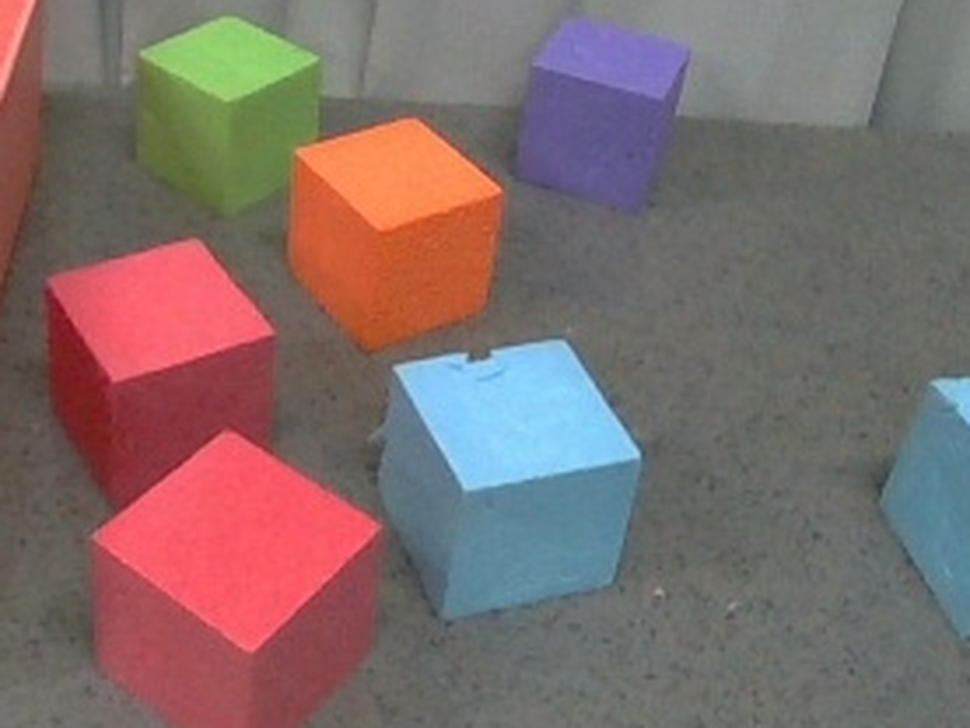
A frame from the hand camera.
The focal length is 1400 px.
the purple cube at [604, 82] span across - 2.7 in.
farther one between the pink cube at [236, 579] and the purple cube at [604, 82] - The purple cube.
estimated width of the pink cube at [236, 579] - 3.2 in.
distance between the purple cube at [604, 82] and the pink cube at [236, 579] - 13.1 in.
